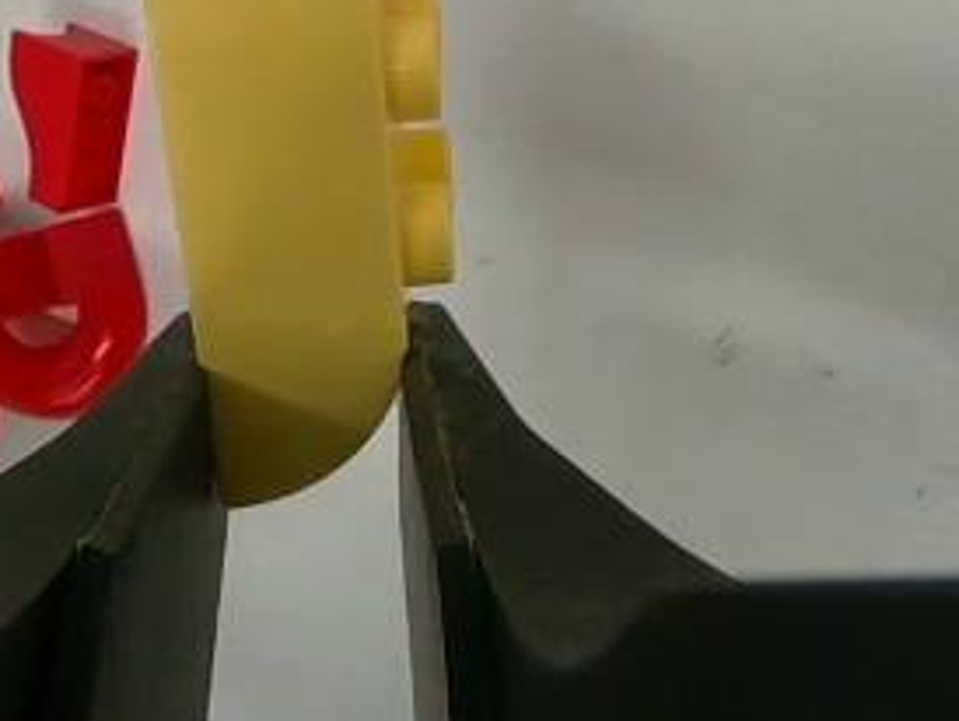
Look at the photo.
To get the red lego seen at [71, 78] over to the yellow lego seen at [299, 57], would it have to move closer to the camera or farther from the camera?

Closer

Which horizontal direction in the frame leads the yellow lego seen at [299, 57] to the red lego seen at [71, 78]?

Left

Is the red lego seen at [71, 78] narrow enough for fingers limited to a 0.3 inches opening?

Nope

